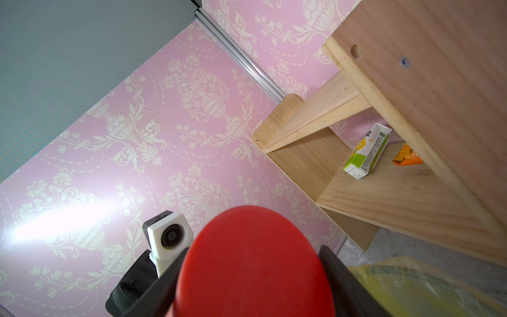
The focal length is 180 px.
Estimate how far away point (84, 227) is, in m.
0.552
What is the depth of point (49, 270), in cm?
52.2
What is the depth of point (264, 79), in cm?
70.6
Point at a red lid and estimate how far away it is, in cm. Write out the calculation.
Pixel: (252, 270)
Endpoints: (184, 261), (319, 261)
Apparent size = 319 - 184 = 135 px
Physical size ~ 5.8 cm
Depth = focal length * physical size / apparent size = 180 * 5.8 / 135 = 7.7 cm
